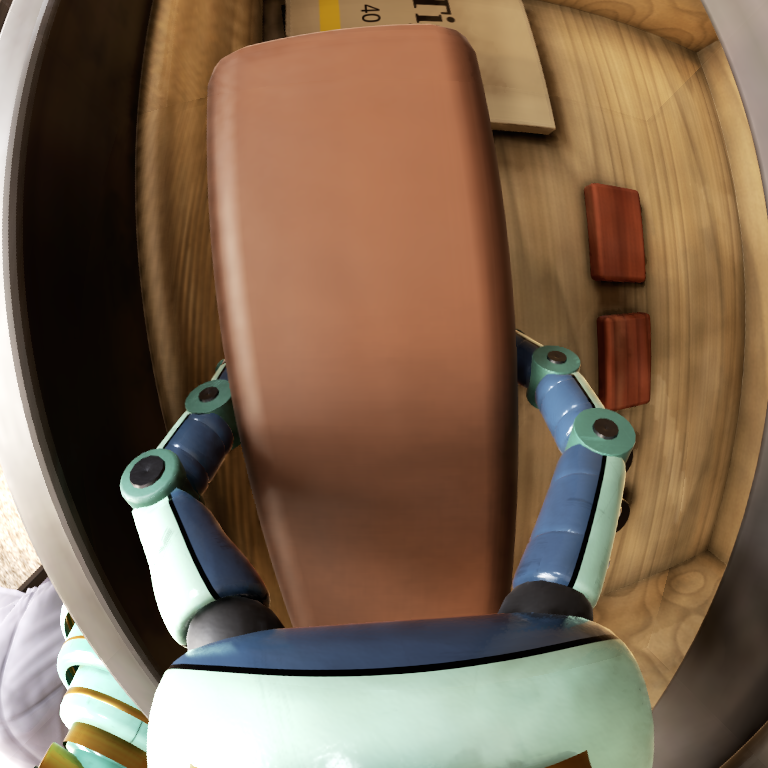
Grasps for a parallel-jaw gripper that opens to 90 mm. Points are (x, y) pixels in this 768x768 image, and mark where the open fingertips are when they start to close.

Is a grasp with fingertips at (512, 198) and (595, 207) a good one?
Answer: No

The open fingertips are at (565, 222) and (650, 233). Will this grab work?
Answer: Yes

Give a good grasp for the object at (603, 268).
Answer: [[582, 179], [633, 290]]

